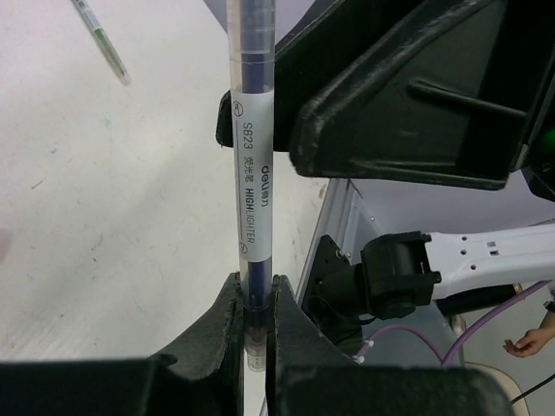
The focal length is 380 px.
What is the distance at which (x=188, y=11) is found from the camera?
50.8 cm

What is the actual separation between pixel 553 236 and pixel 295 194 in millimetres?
317

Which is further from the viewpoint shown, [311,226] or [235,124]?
[311,226]

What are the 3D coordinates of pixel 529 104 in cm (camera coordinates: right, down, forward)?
(7.5, -3.1, 11.1)

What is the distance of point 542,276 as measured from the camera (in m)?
0.370

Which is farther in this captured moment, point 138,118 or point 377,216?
point 377,216

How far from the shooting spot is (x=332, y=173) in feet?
0.275

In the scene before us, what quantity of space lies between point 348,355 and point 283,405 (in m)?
0.509

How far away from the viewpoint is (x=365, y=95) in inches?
3.26

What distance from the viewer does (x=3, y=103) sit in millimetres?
274

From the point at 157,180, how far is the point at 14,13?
0.169 metres

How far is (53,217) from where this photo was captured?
27.2 cm

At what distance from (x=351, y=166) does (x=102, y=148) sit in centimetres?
29.3

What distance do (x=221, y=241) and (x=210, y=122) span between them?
5.98 inches

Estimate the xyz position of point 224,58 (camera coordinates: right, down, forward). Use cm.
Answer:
(-7.4, -20.9, 53.4)

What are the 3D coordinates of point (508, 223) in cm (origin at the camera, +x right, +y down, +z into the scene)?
(43.5, 3.0, 69.1)

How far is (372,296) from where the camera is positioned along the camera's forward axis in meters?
0.404

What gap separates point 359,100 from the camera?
0.270 ft

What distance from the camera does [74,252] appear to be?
0.898ft

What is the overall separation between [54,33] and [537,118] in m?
0.368

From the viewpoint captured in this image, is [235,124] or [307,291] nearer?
[235,124]

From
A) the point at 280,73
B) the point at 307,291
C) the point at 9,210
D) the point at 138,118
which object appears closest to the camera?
the point at 280,73

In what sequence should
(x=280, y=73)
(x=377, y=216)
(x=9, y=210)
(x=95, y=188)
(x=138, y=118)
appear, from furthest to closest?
(x=377, y=216) > (x=138, y=118) > (x=95, y=188) > (x=9, y=210) > (x=280, y=73)
